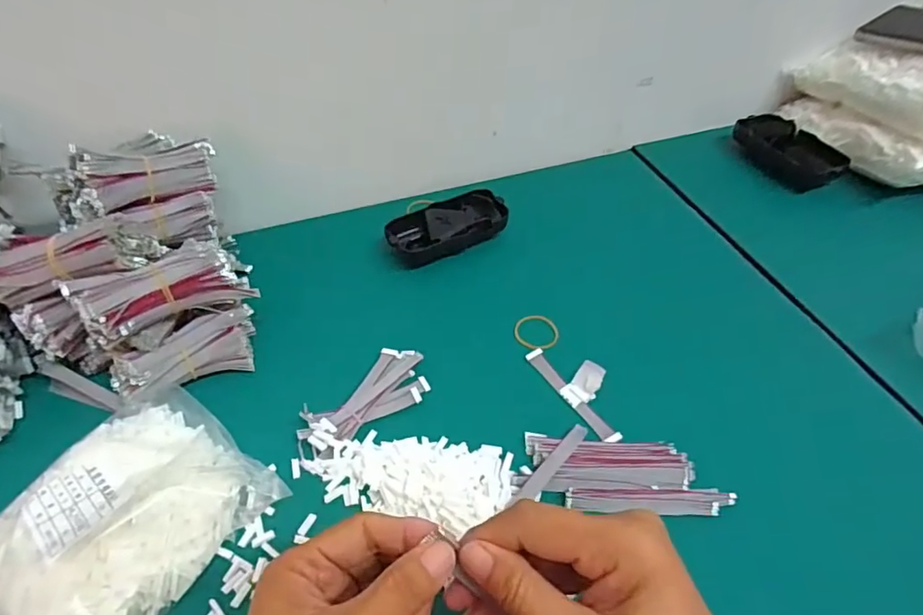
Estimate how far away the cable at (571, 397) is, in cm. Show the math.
Opposite edges: (538, 347), (622, 437)
Physical span ≈ 8.6 cm
Span in pixels = sqrt((622 - 538)^2 + (437 - 347)^2) = 123 px
Focal length ≈ 550 px
Distance from the camera = focal length * physical span / span in pixels = 550 * 8.6 / 123 = 38.5 cm
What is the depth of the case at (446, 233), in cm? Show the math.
Opposite edges: (391, 250), (504, 203)
Physical span ≈ 11.1 cm
Span in pixels = sqrt((504 - 391)^2 + (250 - 203)^2) = 122 px
Distance from the camera = focal length * physical span / span in pixels = 550 * 11.1 / 122 = 50.0 cm
